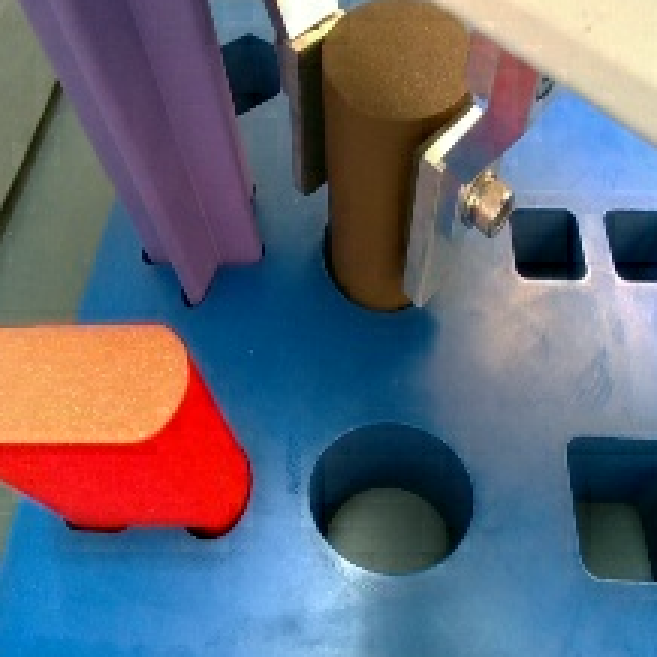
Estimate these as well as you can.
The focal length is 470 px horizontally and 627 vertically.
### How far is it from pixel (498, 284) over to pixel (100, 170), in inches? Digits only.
8.8

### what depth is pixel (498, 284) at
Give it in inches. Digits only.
6.1

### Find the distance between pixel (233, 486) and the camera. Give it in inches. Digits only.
5.0

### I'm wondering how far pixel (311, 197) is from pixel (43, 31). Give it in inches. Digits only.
3.6

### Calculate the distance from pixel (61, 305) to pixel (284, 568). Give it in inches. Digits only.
6.6

